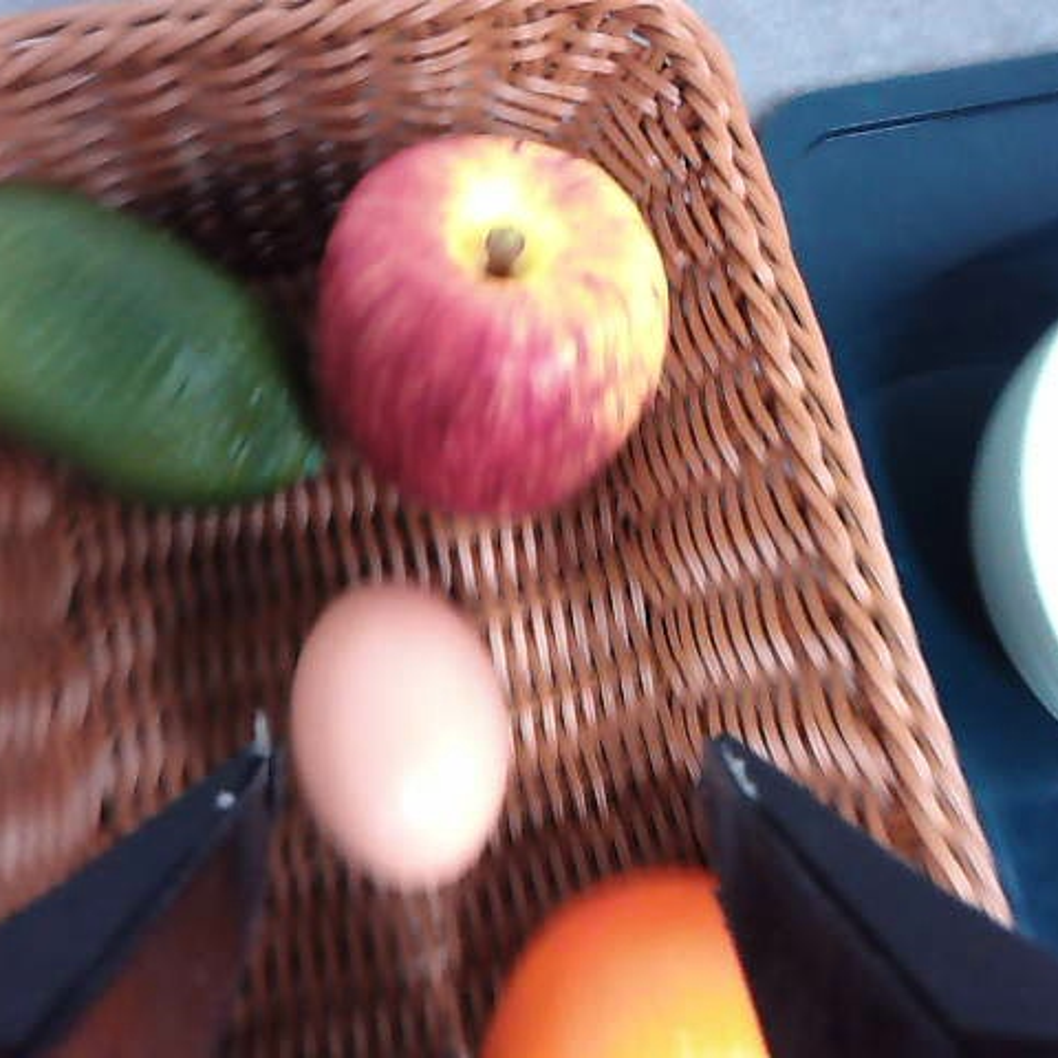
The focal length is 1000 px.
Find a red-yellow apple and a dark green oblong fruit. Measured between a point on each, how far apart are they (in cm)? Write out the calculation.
Red-yellow apple: at (492, 320), depth ~ 17.6 cm
Dark green oblong fruit: at (100, 344), depth ~ 18.3 cm
Difference in the image plane ~ 7.2 cm
Depth difference = 18.3 - 17.6 = 0.7 cm
Total distance = sqrt(difference in the image plane**2 + depth difference**2) = sqrt(7.2**2 + 0.7**2) = 7.2 cm
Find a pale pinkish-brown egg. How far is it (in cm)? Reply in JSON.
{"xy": [404, 732], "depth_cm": 19.4}
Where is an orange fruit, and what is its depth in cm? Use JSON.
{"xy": [631, 981], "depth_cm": 17.7}
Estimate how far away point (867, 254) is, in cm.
27.8
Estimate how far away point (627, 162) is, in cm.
23.0
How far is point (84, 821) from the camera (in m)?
0.211
